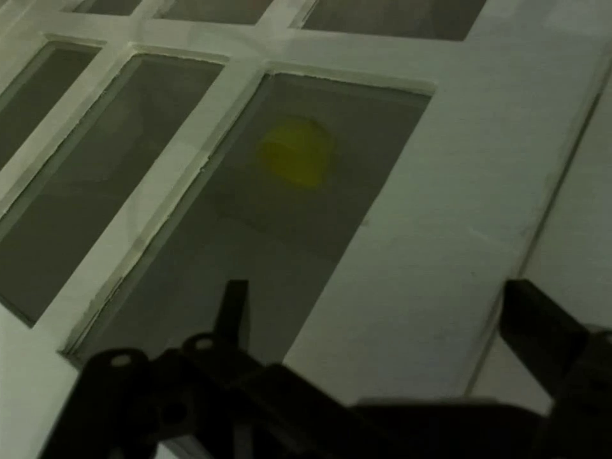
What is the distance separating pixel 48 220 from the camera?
283mm

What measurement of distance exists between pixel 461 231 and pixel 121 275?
0.160m

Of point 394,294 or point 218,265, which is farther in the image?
point 218,265

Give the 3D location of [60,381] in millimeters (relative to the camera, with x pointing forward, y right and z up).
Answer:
(204, -109, -68)

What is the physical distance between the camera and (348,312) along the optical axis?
17.5cm

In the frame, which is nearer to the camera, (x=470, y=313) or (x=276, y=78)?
(x=470, y=313)

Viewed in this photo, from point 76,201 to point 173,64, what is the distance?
112mm

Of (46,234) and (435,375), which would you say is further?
(46,234)

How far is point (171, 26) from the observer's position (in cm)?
32.5

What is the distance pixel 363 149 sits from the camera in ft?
0.750

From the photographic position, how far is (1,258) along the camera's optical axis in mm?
279

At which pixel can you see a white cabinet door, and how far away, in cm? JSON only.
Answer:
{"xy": [407, 224], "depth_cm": 18.4}

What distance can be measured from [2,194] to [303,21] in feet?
0.731

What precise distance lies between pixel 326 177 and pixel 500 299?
101mm

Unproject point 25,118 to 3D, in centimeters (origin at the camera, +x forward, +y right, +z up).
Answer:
(35.7, -21.9, 8.7)

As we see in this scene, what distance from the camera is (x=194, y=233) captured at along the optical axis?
23.9 centimetres

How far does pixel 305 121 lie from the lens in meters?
0.250

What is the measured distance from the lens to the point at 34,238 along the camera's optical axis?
0.916 feet
